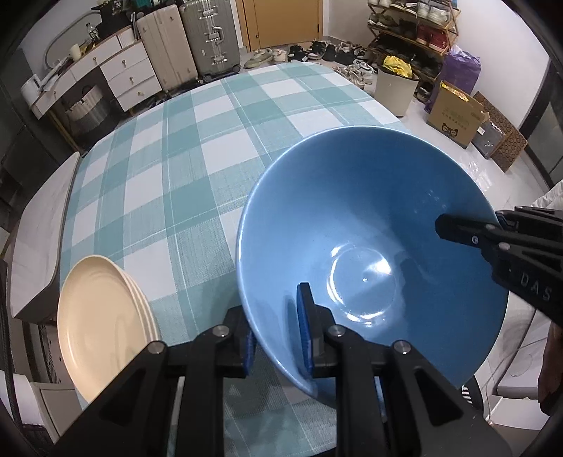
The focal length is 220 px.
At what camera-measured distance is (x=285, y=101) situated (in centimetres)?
35.0

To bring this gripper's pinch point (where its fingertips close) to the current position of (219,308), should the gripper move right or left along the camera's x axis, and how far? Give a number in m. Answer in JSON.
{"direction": "left", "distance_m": 0.062}

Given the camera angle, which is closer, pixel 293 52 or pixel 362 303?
pixel 362 303

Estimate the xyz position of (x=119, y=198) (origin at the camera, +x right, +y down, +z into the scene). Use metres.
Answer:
(-0.265, -0.059, 0.284)

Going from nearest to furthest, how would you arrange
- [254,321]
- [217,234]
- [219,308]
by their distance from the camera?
[254,321] < [219,308] < [217,234]

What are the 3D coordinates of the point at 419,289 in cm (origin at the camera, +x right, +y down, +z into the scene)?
(11.3, 4.5, 14.3)

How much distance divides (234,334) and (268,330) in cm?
1.5

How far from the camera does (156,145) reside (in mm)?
330

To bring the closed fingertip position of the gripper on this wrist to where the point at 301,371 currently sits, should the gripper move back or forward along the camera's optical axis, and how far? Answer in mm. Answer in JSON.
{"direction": "back", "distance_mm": 54}

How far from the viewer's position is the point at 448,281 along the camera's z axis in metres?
0.125

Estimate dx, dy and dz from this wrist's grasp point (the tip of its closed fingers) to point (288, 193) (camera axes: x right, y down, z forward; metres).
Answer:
(0.006, -0.061, 0.008)

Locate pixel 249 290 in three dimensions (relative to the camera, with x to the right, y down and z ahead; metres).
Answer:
(-0.013, 0.025, 0.090)

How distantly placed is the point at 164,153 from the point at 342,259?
33.2 cm

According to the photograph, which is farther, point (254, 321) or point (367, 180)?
point (367, 180)

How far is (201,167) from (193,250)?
5.10 inches

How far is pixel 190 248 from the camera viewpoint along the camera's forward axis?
0.237 m

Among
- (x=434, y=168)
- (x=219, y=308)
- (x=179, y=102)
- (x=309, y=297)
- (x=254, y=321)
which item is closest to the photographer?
(x=254, y=321)

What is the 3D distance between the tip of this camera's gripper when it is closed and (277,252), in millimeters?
23

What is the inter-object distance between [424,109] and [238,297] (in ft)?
5.310

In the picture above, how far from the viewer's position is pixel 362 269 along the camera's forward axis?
6.40 inches

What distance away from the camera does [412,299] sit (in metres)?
0.143

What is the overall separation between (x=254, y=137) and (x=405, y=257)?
0.266 meters

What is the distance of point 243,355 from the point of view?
0.227 ft

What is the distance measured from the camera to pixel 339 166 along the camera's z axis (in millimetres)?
149

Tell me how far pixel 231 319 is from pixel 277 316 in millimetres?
25

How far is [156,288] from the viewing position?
217mm

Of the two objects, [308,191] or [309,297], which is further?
[308,191]
